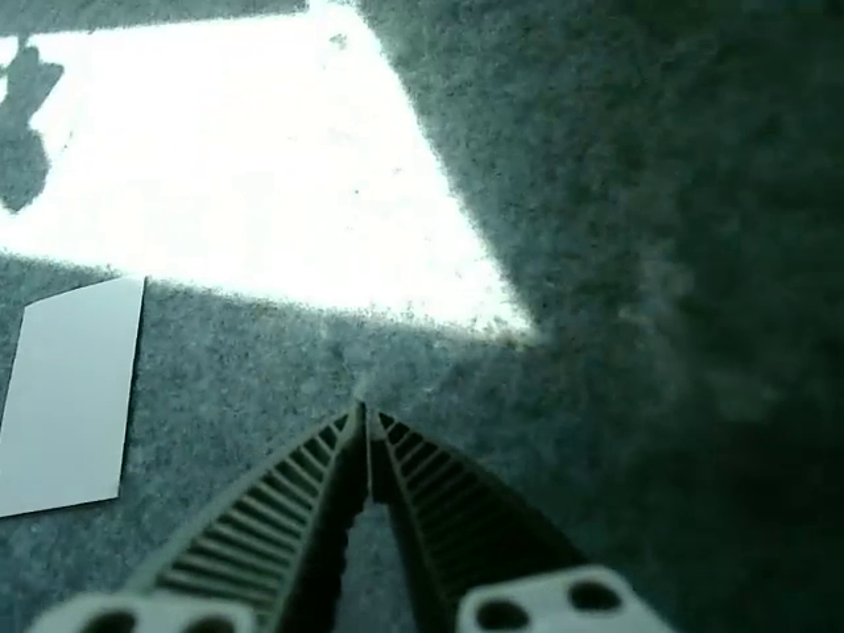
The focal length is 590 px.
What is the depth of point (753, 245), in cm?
15.4
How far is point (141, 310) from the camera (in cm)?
22.7
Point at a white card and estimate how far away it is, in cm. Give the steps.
Pixel: (71, 394)
Edge pixels: (53, 509), (80, 288)
Apparent size = sqrt((80 - 53)^2 + (509 - 288)^2) = 223 px
Physical size ≈ 8.6 cm
Distance from the camera = focal length * physical size / apparent size = 590 * 8.6 / 223 = 22.8 cm
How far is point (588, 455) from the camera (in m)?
0.151
